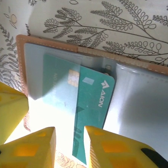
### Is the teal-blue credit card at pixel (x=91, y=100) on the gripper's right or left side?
Right.

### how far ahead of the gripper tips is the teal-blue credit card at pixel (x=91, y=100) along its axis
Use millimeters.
11 millimeters.

